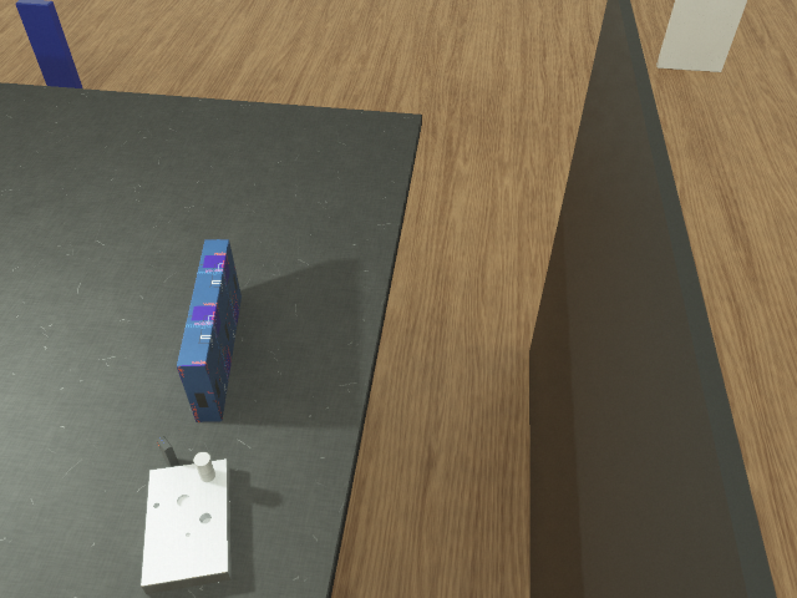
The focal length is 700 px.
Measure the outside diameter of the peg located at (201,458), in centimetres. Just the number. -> 1.9
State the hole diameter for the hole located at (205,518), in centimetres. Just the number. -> 1.4
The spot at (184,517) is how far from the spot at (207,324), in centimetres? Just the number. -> 23.8
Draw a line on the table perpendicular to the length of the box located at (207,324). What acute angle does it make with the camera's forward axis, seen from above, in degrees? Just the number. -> 87
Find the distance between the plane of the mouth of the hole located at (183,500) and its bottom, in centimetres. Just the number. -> 0.5
